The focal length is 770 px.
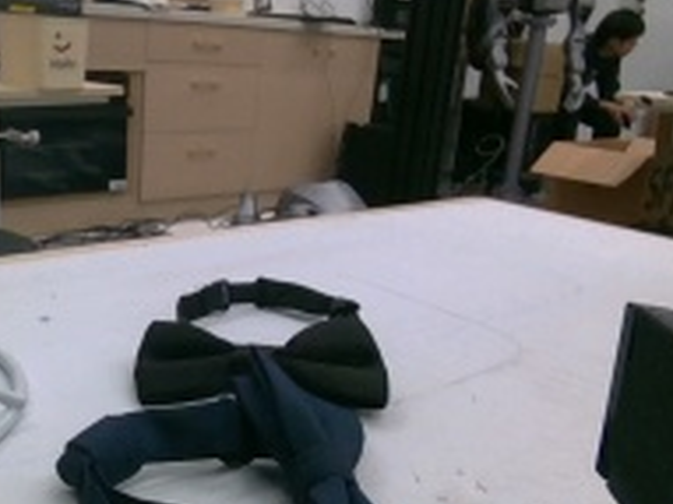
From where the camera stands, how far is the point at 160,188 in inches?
120.98

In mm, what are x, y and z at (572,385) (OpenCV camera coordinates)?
(101, 59, 354)

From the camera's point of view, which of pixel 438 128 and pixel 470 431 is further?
pixel 438 128

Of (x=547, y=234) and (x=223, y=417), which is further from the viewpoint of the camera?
(x=547, y=234)

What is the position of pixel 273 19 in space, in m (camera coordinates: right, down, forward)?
(-0.271, -0.955, 3.212)

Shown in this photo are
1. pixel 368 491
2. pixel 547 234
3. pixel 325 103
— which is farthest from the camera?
pixel 325 103

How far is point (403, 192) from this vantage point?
66.08 inches

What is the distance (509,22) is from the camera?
3.835 m

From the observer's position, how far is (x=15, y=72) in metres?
1.554

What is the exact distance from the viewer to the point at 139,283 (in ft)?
1.361

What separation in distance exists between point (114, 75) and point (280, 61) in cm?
80.5

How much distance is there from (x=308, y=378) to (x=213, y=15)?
2.931m

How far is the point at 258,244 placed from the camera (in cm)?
52.3

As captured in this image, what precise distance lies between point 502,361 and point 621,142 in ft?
7.602

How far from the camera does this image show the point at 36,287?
0.391 meters

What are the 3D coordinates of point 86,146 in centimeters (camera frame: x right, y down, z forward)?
(-95.4, -40.7, 283.6)

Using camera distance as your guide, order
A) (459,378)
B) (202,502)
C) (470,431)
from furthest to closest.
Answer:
(459,378)
(470,431)
(202,502)

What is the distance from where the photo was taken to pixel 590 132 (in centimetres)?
421.8

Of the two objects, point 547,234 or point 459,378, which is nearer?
point 459,378

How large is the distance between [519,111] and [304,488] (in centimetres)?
379.1

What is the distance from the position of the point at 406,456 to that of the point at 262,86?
10.337ft

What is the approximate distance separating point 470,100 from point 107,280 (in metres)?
3.726

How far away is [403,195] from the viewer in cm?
167.9
